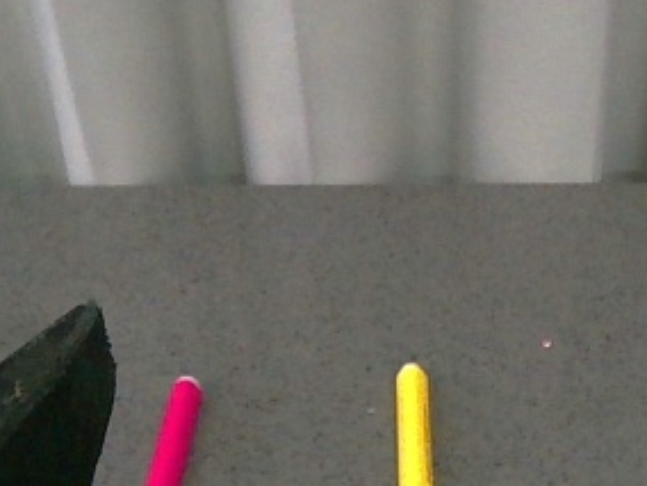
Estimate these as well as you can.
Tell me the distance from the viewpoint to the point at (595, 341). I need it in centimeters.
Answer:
50.0 centimeters
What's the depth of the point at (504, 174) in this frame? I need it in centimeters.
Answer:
65.3 centimeters
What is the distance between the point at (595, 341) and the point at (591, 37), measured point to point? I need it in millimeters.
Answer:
199 millimeters
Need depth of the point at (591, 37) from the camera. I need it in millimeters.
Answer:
566 millimeters
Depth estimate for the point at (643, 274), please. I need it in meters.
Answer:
0.543 meters
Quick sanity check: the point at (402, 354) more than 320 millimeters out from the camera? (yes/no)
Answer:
Yes
